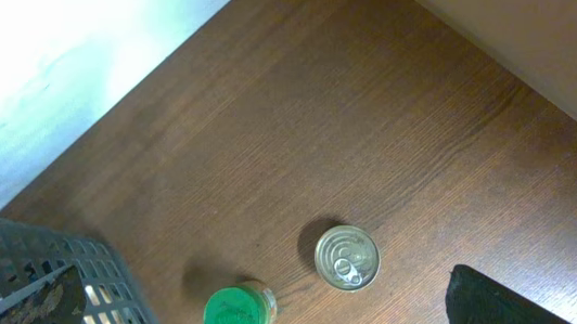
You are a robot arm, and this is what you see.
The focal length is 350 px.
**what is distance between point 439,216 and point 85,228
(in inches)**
20.2

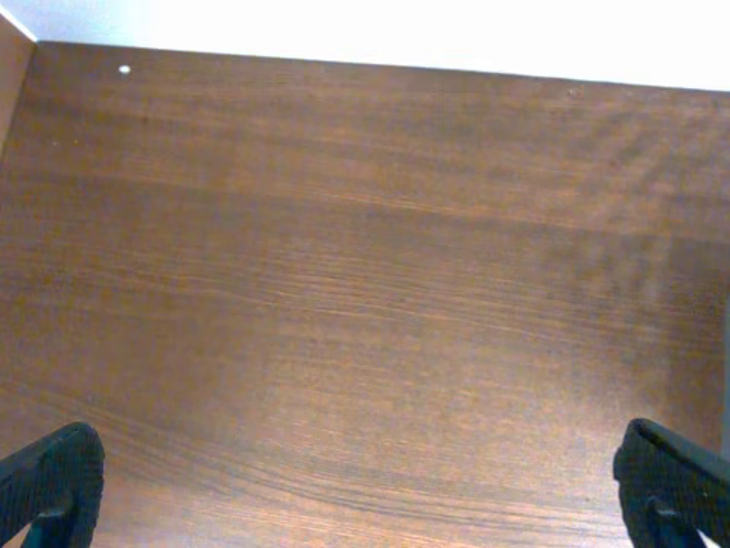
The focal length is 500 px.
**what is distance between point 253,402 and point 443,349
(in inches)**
7.0

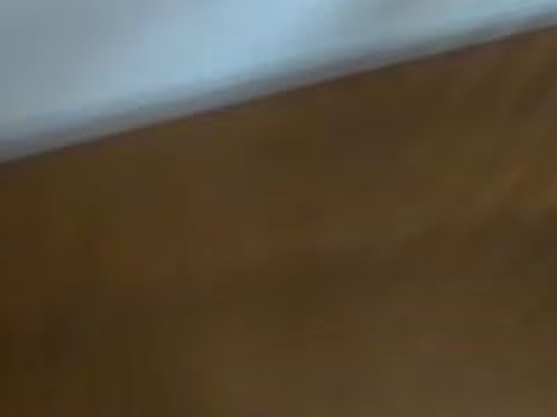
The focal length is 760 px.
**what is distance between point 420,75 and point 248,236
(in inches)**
7.0

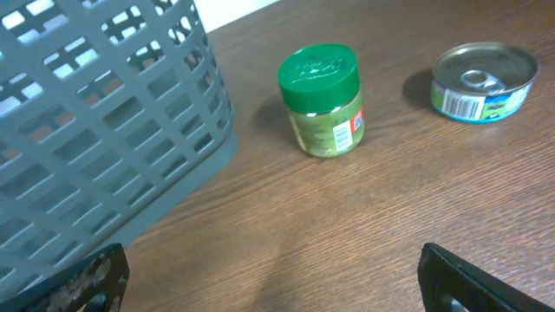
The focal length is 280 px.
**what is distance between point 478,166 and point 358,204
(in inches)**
3.9

